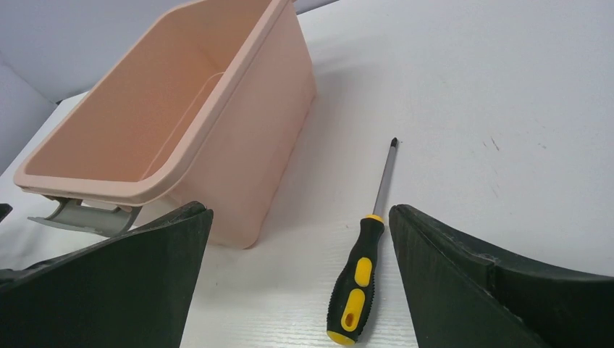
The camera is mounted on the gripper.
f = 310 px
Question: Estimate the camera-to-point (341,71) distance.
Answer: In this image, the depth of point (341,71) is roughly 42.3 centimetres.

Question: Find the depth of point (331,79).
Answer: The z-distance from the camera to point (331,79) is 42.0 centimetres.

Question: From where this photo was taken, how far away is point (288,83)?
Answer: From where the picture was taken, point (288,83) is about 33.2 centimetres away.

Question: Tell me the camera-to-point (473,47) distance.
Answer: The z-distance from the camera to point (473,47) is 35.9 centimetres.

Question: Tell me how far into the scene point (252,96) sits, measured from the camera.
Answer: In camera coordinates, point (252,96) has a depth of 26.7 centimetres.

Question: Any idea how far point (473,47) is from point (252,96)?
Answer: In the real scene, point (473,47) and point (252,96) are separated by 26.9 centimetres, point to point.

